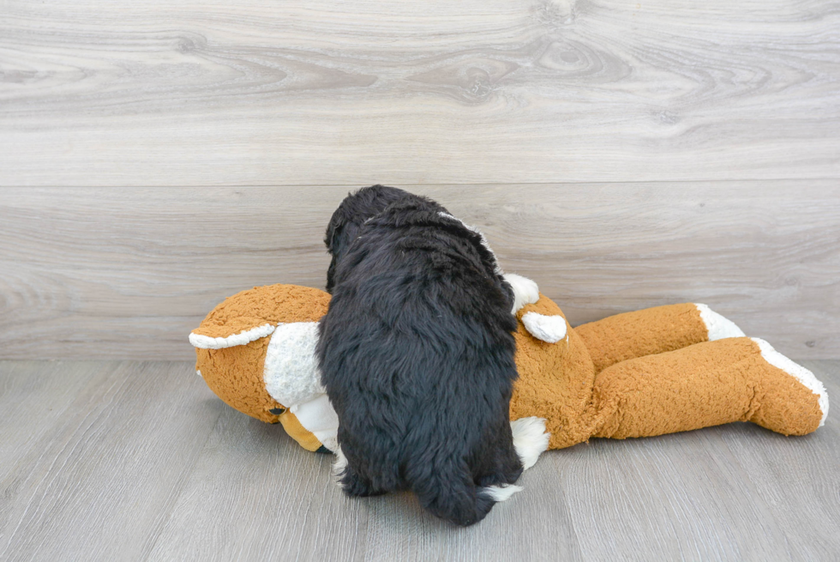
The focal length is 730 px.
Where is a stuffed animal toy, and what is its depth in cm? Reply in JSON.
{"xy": [549, 366], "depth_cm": 81.2}
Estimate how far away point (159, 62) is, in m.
0.924
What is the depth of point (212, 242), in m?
0.987
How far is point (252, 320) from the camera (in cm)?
78.9
